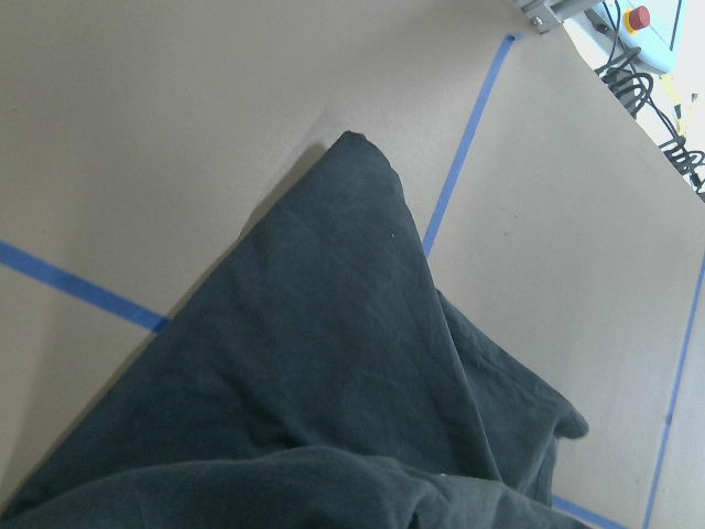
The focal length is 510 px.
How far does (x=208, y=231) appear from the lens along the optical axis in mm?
300

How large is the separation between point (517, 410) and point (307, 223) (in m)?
0.236

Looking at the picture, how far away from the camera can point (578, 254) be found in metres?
0.488

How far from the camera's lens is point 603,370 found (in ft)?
1.651

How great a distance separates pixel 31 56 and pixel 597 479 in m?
0.556

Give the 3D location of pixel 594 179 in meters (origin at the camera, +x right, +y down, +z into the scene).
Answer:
(0.238, -0.087, 0.505)

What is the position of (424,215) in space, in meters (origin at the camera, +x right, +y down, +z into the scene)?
(0.054, -0.039, 0.387)

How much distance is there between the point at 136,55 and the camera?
28.3 centimetres

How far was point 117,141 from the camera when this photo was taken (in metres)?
0.276

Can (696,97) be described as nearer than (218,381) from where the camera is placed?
No

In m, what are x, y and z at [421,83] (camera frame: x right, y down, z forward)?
(0.052, -0.141, 0.392)

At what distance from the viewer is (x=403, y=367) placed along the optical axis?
0.353 m

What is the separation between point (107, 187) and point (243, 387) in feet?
0.437

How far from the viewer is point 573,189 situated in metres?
0.487

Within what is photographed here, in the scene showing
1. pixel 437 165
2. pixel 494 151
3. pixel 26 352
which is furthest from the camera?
pixel 494 151

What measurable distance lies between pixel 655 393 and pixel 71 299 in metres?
0.568

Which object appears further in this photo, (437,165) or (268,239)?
(437,165)

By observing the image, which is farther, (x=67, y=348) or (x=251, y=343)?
(x=251, y=343)

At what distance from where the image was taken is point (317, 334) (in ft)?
1.067

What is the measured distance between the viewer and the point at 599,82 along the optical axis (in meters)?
0.515

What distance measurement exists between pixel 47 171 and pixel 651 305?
0.569 meters

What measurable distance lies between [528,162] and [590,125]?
0.106 metres

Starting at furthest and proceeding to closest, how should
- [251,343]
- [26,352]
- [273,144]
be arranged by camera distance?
[273,144]
[251,343]
[26,352]
